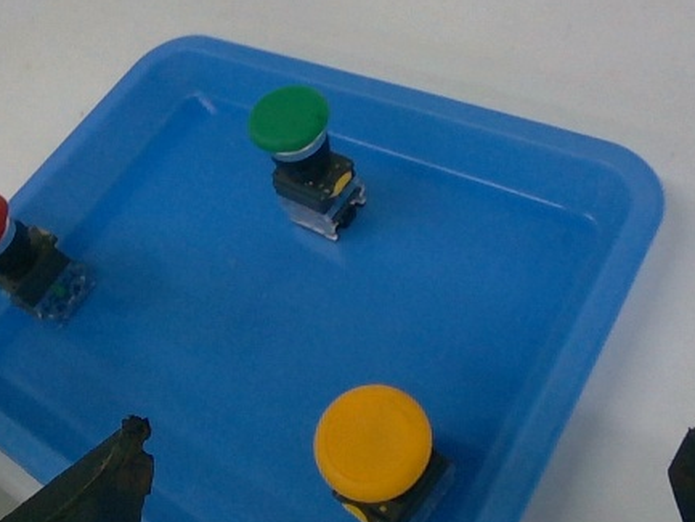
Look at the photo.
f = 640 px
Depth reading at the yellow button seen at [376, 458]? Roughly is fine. 202 millimetres
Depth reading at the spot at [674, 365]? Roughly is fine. 268 millimetres
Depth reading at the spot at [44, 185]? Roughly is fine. 381 millimetres
